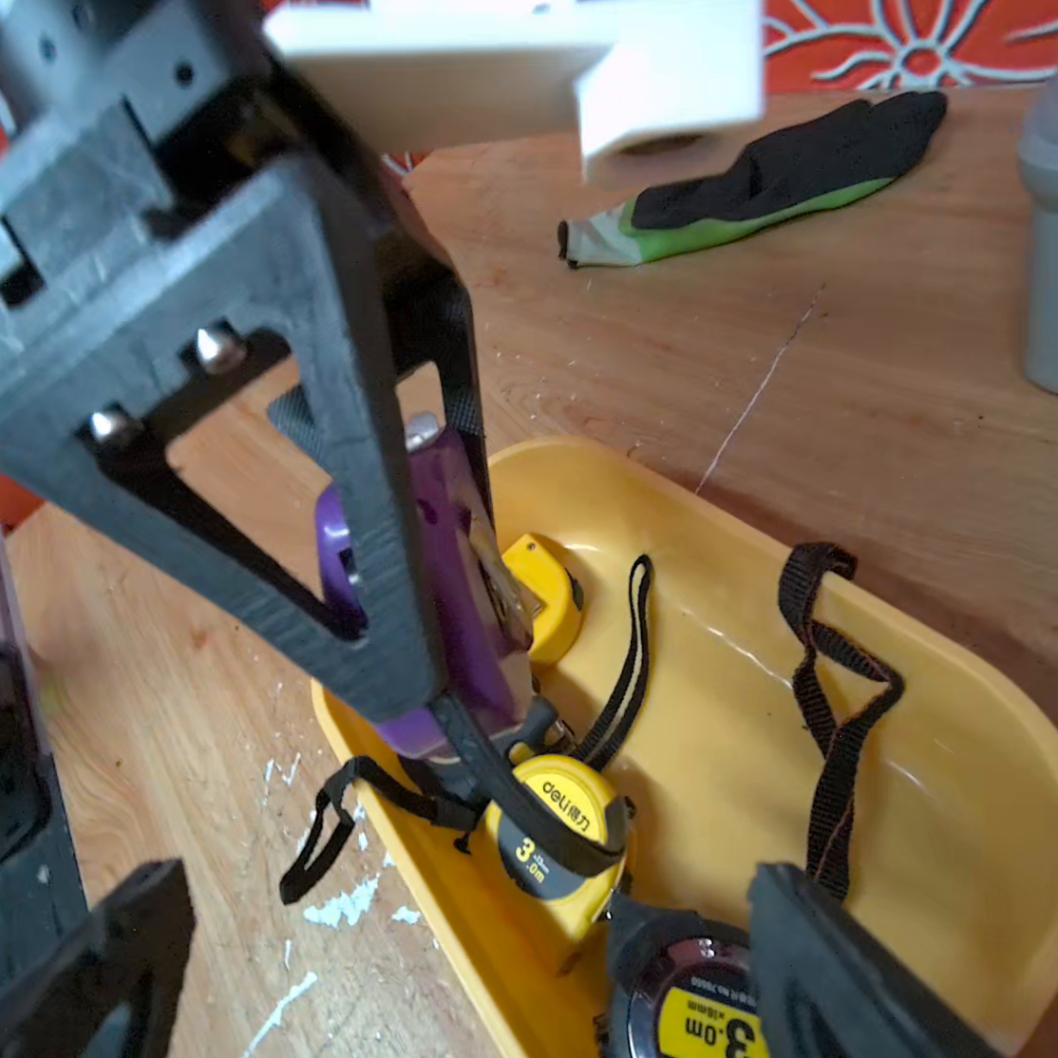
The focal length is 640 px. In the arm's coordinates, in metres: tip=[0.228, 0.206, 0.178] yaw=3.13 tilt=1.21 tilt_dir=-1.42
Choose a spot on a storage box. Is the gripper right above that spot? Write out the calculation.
Storage box: at (966, 821)
Spot straight below the gripper: (643, 1015)
Gap right in the image ≈ 0.106 m
Gap up in the image ≈ 0.051 m
Image right, in the arm's axes = (cos(yaw), sin(yaw)) = (cos(3.13), sin(3.13)) = (-1.000, 0.012)
Image up, in the arm's axes = (-sin(yaw), cos(yaw)) = (-0.012, -1.000)
Move = gap right × image right + gap up × image up = 0.106 × (-1.000, 0.012) + 0.051 × (-0.012, -1.000) = (-0.107, -0.050) m
New position = tip + move = (0.228, 0.206) + (-0.107, -0.050) = (0.121, 0.156) m
Length of the move = √((-0.107)² + (-0.050)²) = 0.118 m
Lined up (within 0.02 m)? 0.118 ≥ 0.02, so no
